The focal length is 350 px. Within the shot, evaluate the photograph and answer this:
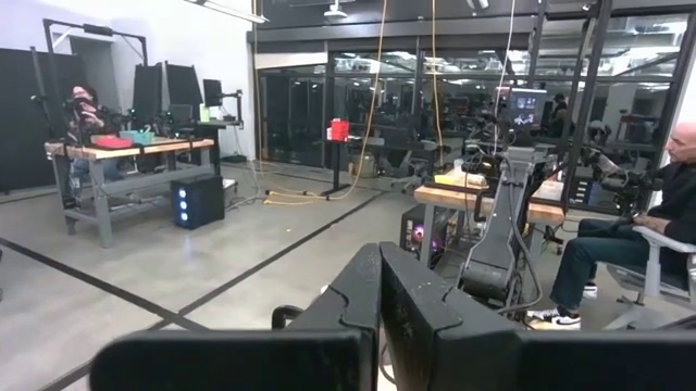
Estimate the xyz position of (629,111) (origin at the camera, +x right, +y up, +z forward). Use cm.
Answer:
(333.6, 104.8, 415.7)

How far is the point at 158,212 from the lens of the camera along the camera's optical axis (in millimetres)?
4197

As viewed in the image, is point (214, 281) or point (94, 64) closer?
point (214, 281)

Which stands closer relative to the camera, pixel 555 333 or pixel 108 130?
pixel 555 333

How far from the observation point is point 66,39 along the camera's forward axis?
3689mm

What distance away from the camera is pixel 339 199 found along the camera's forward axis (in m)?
5.045

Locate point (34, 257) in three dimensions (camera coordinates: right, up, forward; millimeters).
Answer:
(-2661, -499, 2928)

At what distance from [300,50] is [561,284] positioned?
5.003 m

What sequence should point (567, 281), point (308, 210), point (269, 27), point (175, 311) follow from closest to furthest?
point (567, 281)
point (175, 311)
point (308, 210)
point (269, 27)

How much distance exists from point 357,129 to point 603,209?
391.1 centimetres

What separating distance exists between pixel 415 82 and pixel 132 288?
422.9 cm

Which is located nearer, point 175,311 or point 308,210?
point 175,311

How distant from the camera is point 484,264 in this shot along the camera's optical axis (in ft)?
1.617

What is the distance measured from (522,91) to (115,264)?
3597 mm

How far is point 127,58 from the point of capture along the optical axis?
418.7 centimetres

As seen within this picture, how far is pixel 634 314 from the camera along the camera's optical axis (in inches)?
84.34

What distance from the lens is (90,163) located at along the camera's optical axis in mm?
2939

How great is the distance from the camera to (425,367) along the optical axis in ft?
0.205

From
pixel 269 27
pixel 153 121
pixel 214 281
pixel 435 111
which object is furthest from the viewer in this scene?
pixel 269 27

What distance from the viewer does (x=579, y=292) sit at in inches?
81.59

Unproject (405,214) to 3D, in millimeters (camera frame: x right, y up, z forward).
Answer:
(442, -126, 2841)

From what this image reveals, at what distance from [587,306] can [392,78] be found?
3932 millimetres

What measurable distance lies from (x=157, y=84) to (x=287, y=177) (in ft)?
8.549
